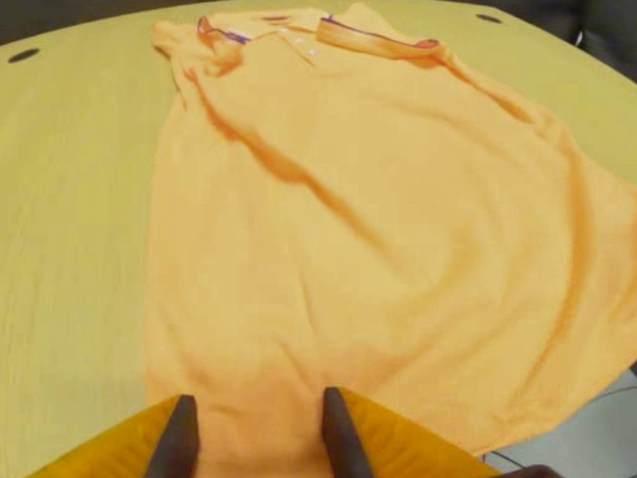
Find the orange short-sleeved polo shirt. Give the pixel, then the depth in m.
(358,225), 0.222 meters
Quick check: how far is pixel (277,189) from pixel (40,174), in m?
0.182 meters
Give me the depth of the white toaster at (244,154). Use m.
Not in view
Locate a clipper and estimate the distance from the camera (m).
Not in view
